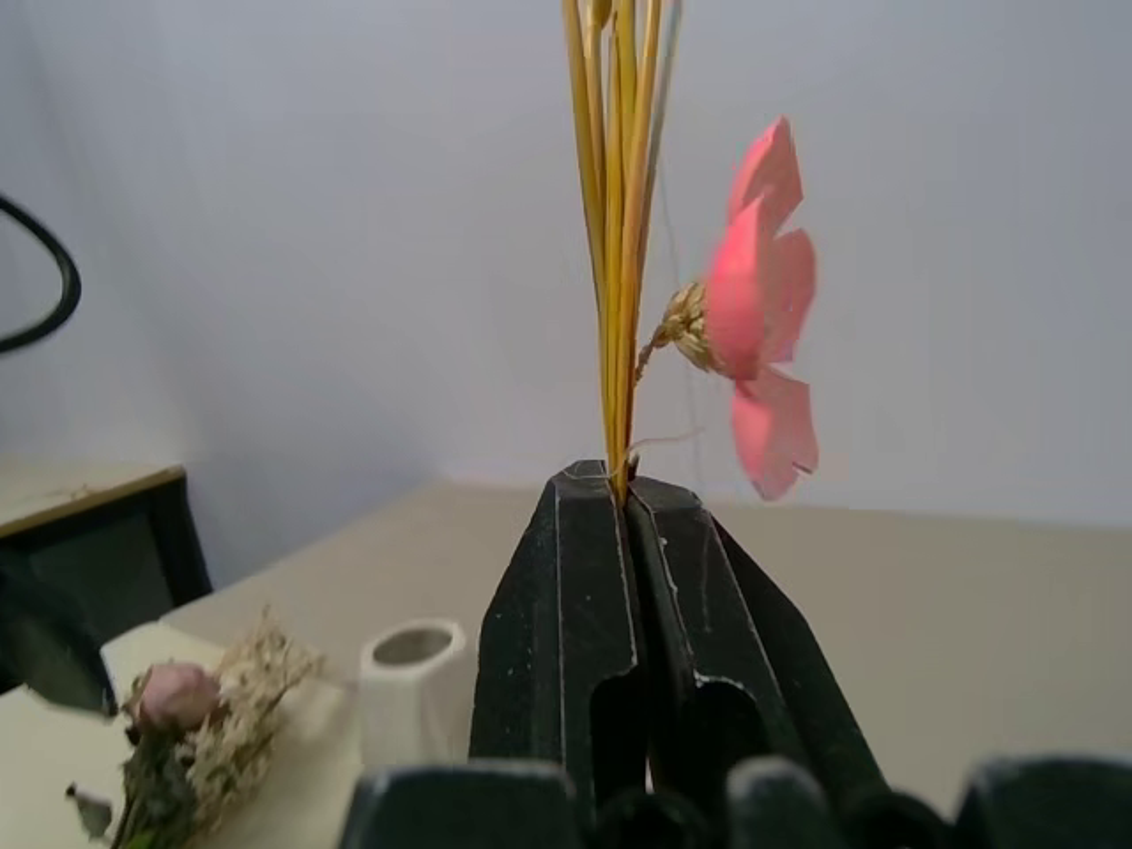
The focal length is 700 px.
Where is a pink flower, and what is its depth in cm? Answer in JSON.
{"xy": [761, 282], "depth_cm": 7.5}
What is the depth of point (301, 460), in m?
1.02
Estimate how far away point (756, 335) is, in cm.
7.5
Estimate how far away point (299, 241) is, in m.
0.89
